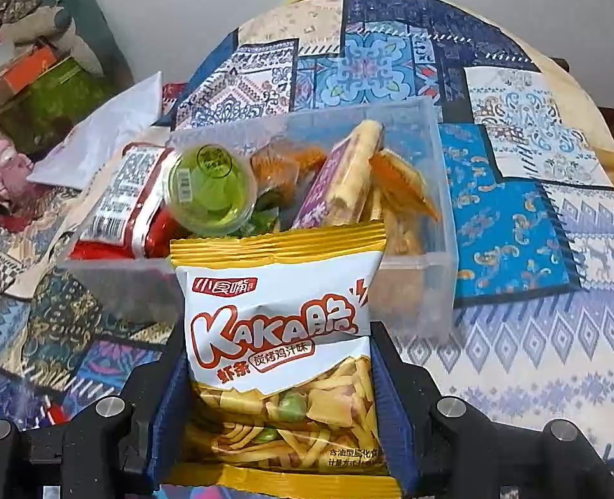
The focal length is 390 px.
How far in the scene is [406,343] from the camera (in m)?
0.222

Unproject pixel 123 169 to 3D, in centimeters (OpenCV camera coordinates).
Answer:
(-13.2, -5.8, 26.0)

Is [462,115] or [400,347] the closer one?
[400,347]

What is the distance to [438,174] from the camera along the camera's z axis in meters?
0.205

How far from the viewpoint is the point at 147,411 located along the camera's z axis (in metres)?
0.072

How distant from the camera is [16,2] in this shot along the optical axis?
1.183 meters

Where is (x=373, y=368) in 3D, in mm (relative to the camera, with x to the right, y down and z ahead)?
(18, 32, 101)

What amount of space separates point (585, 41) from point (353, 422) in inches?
62.56

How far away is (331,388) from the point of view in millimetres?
99

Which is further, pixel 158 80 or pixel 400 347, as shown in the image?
pixel 158 80

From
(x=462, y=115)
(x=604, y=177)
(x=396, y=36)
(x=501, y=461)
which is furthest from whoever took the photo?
(x=396, y=36)

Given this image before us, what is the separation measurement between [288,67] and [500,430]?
1.721 feet

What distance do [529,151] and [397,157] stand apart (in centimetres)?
18.5

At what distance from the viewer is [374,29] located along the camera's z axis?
0.499m

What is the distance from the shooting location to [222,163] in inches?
8.97

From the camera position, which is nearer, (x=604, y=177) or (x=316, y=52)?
(x=604, y=177)

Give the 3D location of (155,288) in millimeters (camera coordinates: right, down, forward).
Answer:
(-94, 25, 233)

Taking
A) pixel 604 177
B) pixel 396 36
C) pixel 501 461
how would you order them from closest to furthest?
pixel 501 461 < pixel 604 177 < pixel 396 36

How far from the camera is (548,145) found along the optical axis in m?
0.321

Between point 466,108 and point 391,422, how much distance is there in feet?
1.432

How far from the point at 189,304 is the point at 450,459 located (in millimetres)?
77

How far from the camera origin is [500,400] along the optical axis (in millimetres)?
182

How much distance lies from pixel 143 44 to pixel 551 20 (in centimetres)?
164.1
